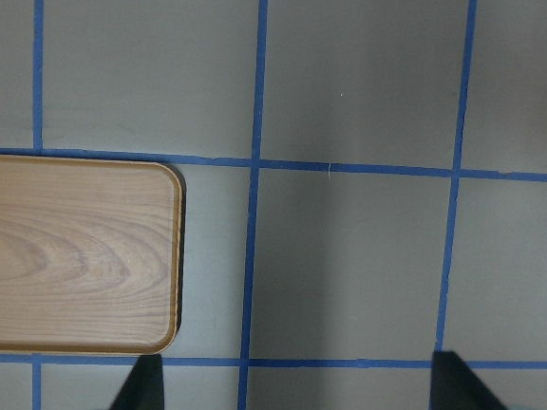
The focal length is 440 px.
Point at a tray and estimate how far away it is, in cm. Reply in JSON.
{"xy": [68, 244], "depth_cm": 50.1}
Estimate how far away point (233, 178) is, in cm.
51.0
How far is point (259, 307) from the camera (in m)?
0.53
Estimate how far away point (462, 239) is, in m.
0.54
